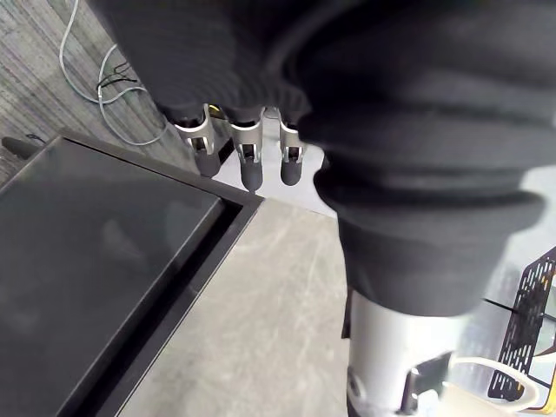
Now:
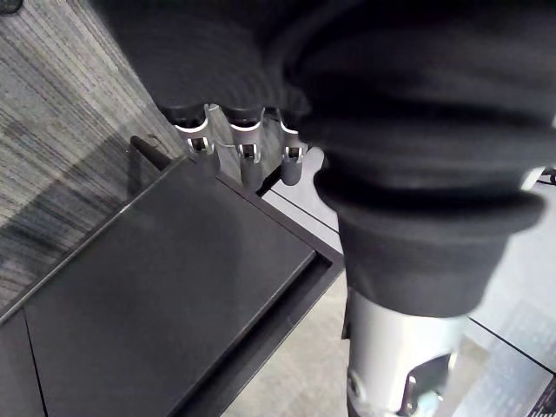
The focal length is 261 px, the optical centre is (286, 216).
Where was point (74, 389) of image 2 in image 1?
out of view
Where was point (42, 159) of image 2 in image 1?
out of view
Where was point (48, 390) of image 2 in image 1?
out of view
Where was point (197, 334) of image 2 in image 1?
[47, 370]
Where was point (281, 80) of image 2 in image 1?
on the gripper
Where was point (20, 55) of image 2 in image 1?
out of view
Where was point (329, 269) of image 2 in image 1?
[235, 228]
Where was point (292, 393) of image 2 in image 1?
out of view
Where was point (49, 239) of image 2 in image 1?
out of view
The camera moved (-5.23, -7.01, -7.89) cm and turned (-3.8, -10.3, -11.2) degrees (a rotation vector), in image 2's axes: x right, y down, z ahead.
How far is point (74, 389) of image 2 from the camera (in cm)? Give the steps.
Same point in image 1: out of view, so can't triangulate
Estimated depth ≈ 31.4 cm
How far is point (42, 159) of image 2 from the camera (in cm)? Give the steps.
Same point in image 1: out of view, so can't triangulate
Estimated depth ≈ 55.8 cm
